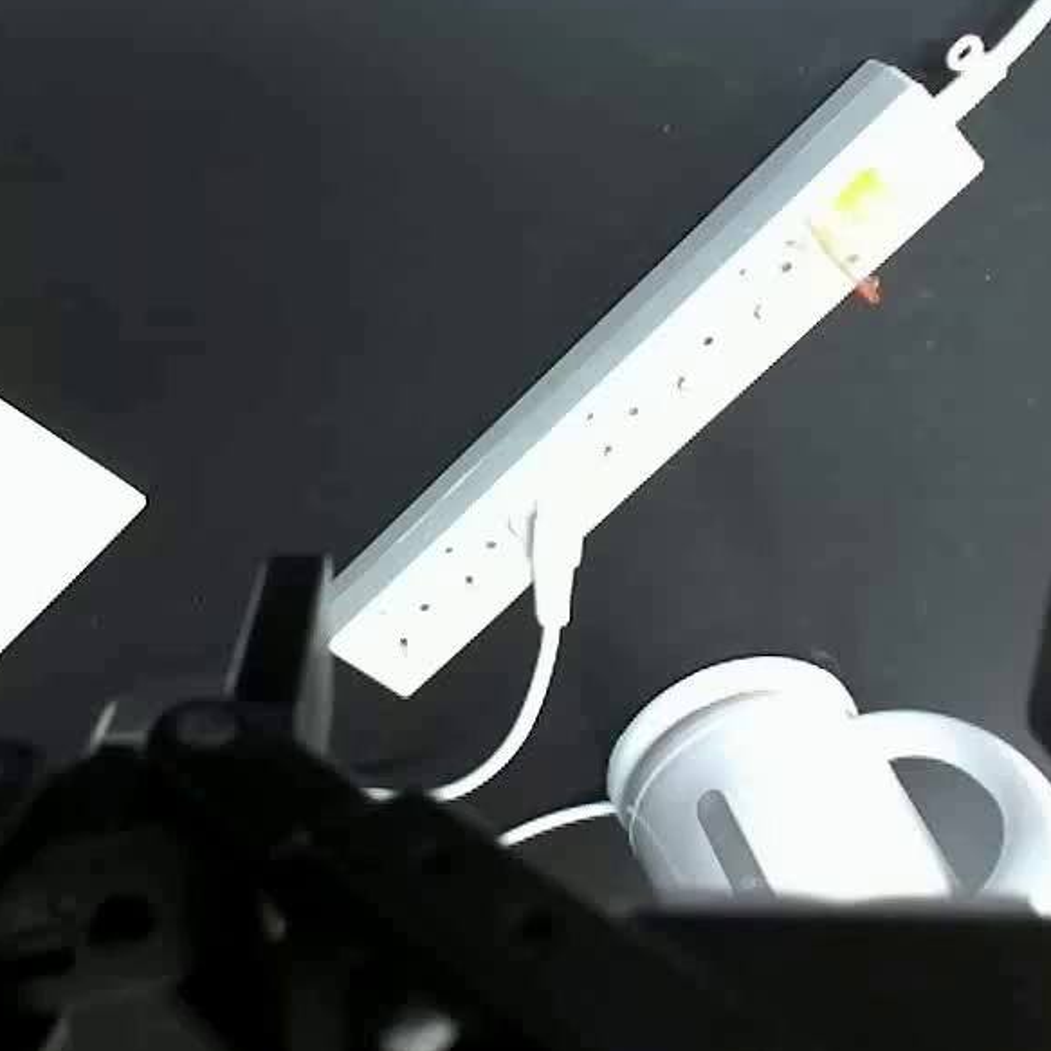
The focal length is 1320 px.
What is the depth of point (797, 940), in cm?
9.3
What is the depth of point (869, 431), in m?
0.614
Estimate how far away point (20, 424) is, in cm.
53.3
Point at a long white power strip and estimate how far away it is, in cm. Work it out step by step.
Location: (801, 237)
Endpoints: (358, 668), (940, 101)
Size in pixels = sqrt((940 - 358)^2 + (668 - 101)^2) = 813 px
Real size: about 33.8 cm
Distance from the camera = focal length * real size / size in pixels = 1320 * 33.8 / 813 = 54.9 cm
